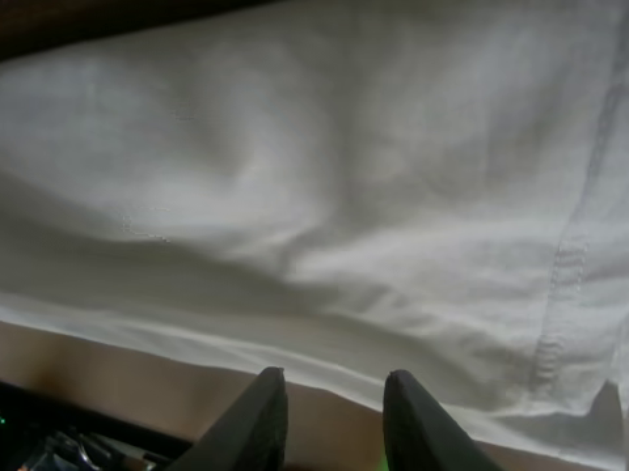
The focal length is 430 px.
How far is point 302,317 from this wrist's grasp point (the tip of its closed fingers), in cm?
8.4

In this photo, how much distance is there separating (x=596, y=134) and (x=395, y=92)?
0.044 m

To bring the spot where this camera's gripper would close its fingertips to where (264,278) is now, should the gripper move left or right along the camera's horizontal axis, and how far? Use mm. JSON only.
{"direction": "left", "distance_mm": 24}

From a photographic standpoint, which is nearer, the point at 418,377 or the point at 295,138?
the point at 295,138

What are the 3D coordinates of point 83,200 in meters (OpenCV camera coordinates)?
(-0.094, -0.014, 0.177)

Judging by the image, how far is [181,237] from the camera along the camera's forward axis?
0.171 metres

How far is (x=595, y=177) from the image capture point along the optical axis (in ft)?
0.303

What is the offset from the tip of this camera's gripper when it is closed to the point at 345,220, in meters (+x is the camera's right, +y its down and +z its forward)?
(0.005, -0.039, 0.036)

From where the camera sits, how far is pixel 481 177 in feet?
0.339

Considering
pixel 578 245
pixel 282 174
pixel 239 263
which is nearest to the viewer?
pixel 578 245

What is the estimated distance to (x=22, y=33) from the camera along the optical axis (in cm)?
12.6

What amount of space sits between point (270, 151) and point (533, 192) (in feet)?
0.231

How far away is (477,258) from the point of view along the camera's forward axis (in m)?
0.123

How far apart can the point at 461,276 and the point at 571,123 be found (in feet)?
0.190

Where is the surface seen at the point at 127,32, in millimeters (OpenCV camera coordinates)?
(-49, -54, 113)

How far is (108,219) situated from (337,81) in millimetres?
125

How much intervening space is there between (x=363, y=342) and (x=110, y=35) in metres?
0.138

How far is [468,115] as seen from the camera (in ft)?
0.308

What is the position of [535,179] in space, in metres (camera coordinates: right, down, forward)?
(0.053, -0.013, 0.099)

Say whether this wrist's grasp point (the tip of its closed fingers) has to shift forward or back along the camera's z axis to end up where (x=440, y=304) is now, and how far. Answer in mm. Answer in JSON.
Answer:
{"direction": "forward", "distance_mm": 49}

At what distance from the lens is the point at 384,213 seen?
0.404 feet

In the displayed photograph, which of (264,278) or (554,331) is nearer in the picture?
(554,331)

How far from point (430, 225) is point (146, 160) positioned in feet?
0.317

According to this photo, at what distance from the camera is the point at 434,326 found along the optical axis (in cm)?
15.3

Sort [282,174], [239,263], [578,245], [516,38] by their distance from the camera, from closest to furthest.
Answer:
[516,38] → [578,245] → [282,174] → [239,263]

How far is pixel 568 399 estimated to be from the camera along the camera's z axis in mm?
151

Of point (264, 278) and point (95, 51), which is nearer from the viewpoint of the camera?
point (95, 51)
